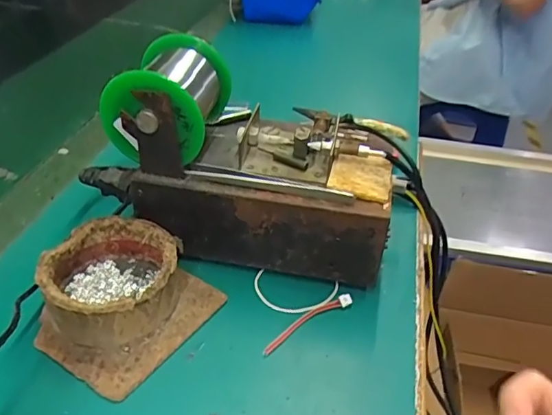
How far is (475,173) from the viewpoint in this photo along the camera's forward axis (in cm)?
128.0

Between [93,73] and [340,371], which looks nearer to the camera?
[340,371]

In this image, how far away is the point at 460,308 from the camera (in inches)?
41.01

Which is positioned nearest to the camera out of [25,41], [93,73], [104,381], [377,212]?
[104,381]

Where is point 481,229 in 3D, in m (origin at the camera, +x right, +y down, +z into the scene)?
(0.453, 0.049, 1.133)

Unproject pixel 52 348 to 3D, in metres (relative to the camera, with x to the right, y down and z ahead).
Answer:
(-0.138, 0.087, 0.318)

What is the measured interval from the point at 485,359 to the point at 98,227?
999mm

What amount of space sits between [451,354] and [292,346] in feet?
2.827

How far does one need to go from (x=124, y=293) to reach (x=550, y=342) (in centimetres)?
102.4

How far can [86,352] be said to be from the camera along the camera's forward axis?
0.314 meters

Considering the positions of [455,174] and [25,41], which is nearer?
[25,41]

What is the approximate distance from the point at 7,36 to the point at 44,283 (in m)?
0.910

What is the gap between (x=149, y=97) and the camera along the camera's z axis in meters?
0.320

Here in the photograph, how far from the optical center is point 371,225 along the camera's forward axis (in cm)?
33.6

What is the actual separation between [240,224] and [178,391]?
4.59 inches

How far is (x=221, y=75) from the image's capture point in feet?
1.234

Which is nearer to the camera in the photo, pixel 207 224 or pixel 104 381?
pixel 104 381

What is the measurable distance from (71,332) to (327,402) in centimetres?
16.3

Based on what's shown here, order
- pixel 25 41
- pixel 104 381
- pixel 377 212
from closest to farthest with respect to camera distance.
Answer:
1. pixel 104 381
2. pixel 377 212
3. pixel 25 41

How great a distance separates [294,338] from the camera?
336mm

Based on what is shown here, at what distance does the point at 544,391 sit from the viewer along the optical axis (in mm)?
213

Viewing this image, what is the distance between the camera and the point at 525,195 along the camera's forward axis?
1214 millimetres

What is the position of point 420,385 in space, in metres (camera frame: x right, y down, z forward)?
(0.089, 0.109, 0.315)
